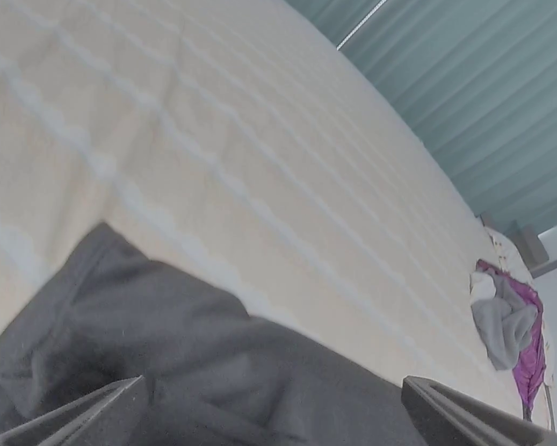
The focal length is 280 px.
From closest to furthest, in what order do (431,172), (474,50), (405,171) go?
1. (405,171)
2. (431,172)
3. (474,50)

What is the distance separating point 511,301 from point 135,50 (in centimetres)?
83.2

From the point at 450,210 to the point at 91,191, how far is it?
96.3 centimetres

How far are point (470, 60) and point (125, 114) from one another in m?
1.65

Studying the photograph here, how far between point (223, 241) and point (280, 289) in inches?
2.25

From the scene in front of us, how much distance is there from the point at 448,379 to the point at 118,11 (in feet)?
2.11

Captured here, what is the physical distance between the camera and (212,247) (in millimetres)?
192

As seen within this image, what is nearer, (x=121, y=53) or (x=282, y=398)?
(x=282, y=398)

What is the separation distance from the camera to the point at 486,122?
4.229ft

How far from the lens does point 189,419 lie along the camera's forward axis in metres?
0.12

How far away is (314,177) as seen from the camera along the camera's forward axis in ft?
1.10

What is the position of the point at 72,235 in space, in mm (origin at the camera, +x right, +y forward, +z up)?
(-115, 135, -5)

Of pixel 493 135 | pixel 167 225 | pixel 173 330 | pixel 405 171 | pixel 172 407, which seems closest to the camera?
pixel 172 407

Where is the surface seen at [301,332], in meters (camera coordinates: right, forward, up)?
(0.017, 0.201, -0.082)

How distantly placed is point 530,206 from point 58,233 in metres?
2.19

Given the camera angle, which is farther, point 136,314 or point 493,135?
point 493,135

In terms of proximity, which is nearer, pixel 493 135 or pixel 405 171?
pixel 405 171

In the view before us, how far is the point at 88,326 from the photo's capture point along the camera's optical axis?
0.12 m

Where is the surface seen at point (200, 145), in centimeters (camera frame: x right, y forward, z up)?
(-6.8, 23.7, 6.8)

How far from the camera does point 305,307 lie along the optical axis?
0.713 feet

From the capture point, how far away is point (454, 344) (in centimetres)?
36.9

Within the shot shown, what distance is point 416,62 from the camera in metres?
1.27

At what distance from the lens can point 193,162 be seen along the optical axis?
0.22 meters
